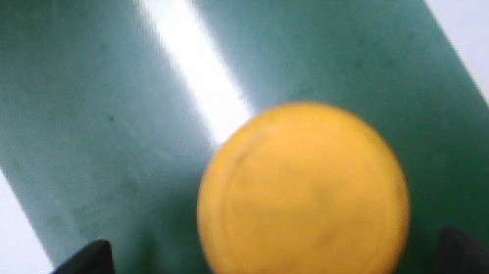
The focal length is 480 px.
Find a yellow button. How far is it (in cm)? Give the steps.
Position in the image: (304, 202)
Edge pixels: (198, 213), (408, 213)
Apparent span = 408 - 198 = 210 px
Real span: about 4.6 cm
Distance from the camera = focal length * real span / apparent span = 480 * 4.6 / 210 = 10.5 cm
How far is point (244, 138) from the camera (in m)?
0.107
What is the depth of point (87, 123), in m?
0.160
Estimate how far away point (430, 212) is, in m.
0.158
